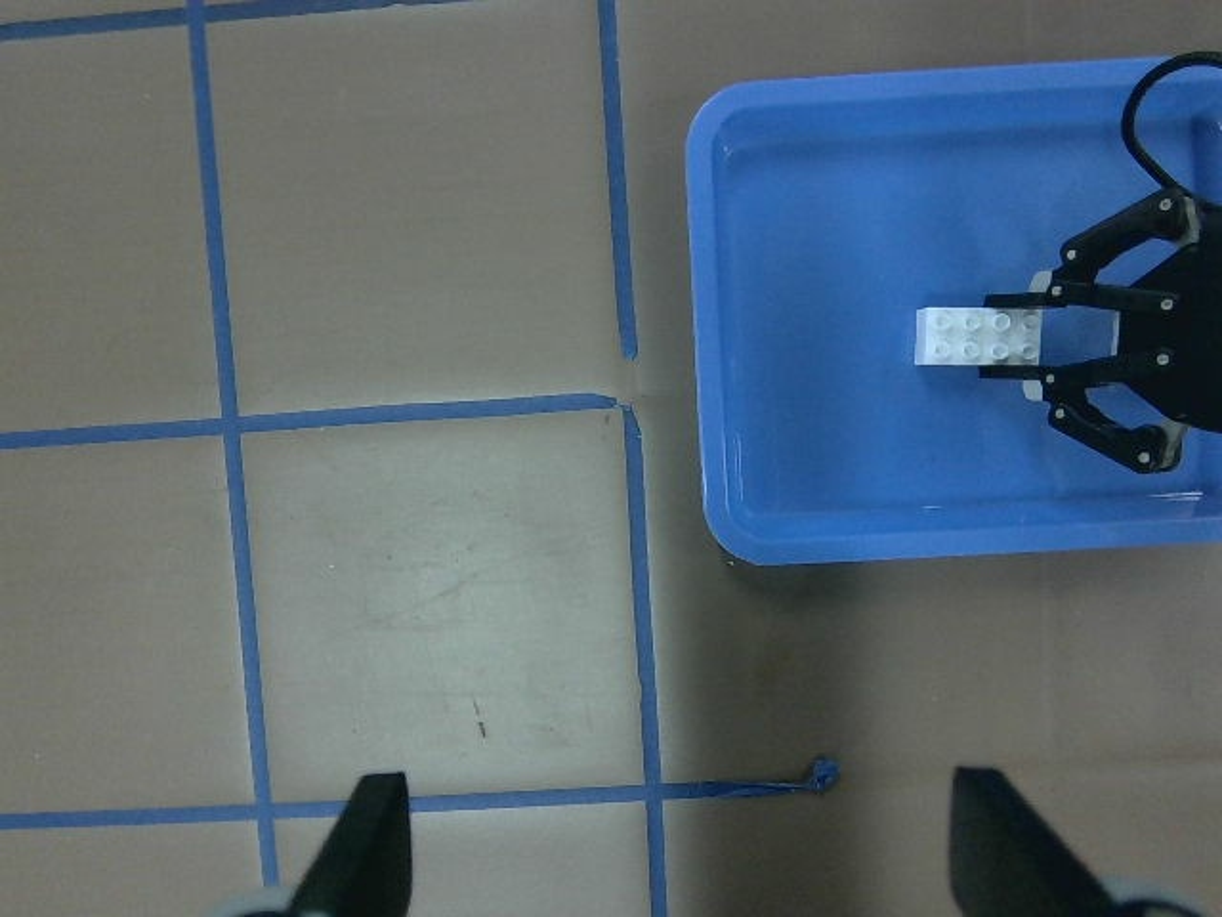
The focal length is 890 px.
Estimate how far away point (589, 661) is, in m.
0.537
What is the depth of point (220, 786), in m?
0.548
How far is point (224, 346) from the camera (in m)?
0.530
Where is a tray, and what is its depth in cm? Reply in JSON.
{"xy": [854, 201], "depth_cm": 51.2}
